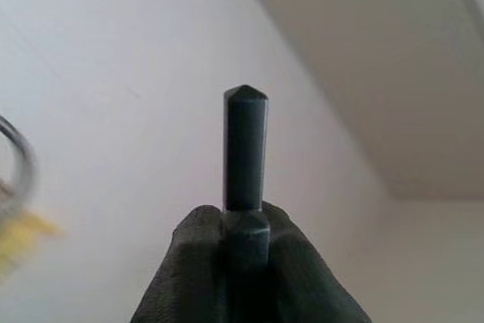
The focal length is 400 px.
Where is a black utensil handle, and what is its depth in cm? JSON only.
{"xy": [244, 147], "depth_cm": 7.6}
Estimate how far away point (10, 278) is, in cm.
58.3
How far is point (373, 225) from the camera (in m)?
0.869
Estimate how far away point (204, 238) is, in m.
0.079
